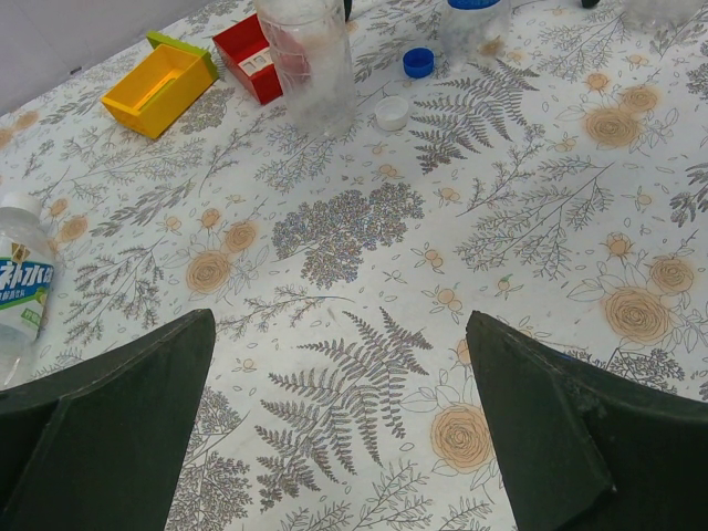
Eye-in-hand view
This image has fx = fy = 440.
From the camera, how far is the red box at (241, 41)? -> Roughly 48.8 cm.
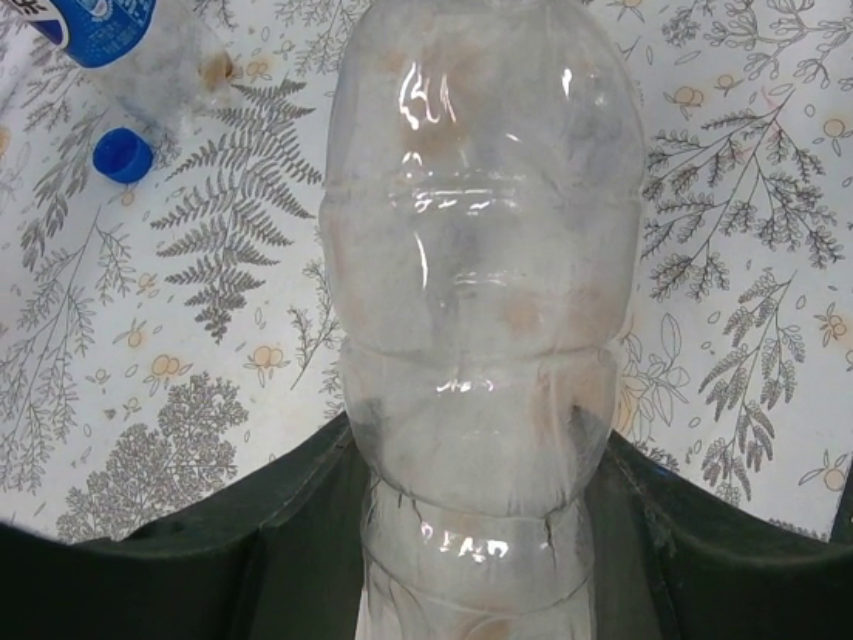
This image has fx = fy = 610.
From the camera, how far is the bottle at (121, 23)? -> Roughly 27.9 cm.
